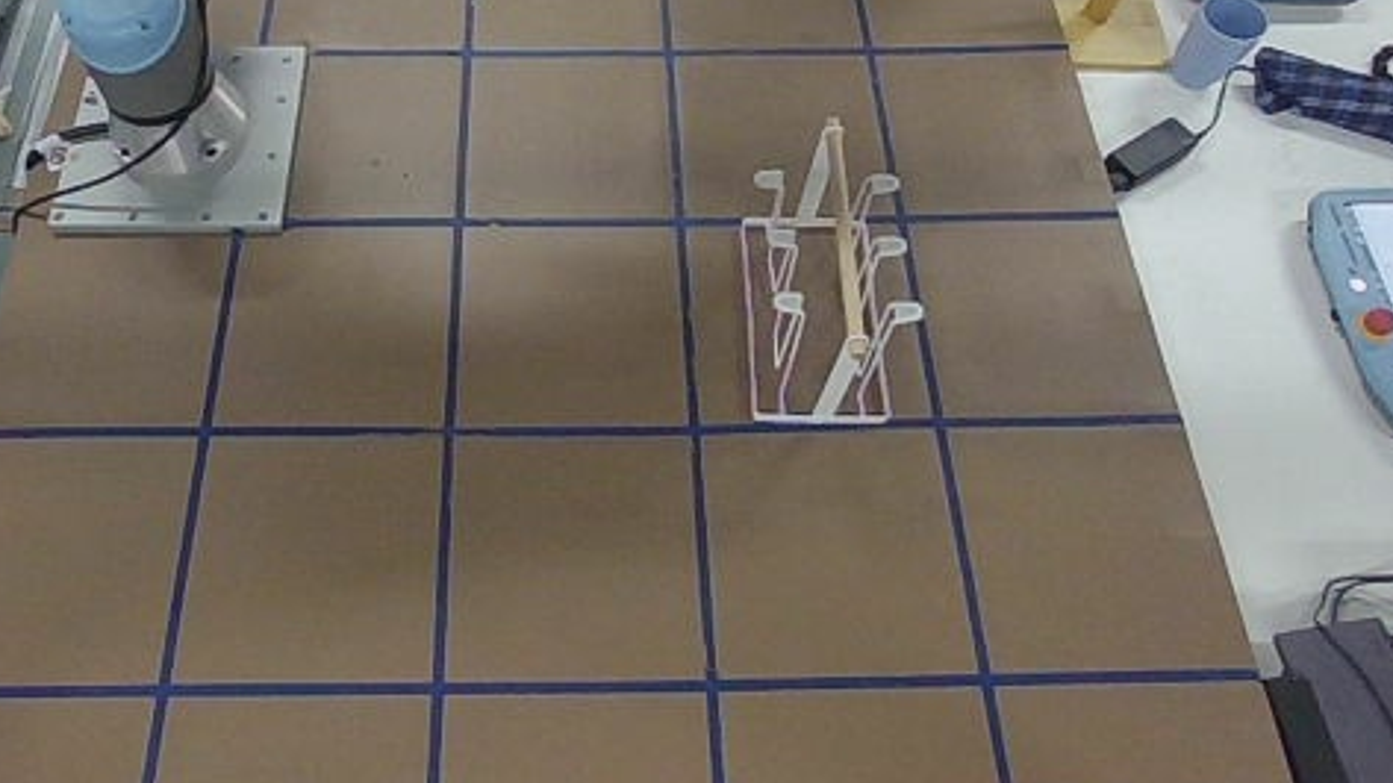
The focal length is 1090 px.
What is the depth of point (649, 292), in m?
1.141
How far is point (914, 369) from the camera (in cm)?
108.8
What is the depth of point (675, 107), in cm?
125.8
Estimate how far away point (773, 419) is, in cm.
106.2
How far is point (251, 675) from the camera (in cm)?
95.2
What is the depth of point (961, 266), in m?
1.150
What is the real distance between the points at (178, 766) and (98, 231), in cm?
55.8
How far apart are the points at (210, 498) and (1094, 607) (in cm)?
81.5
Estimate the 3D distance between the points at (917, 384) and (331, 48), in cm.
76.8
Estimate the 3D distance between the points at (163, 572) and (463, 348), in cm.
34.9
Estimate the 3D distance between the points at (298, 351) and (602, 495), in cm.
34.3
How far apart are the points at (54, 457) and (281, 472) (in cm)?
22.3
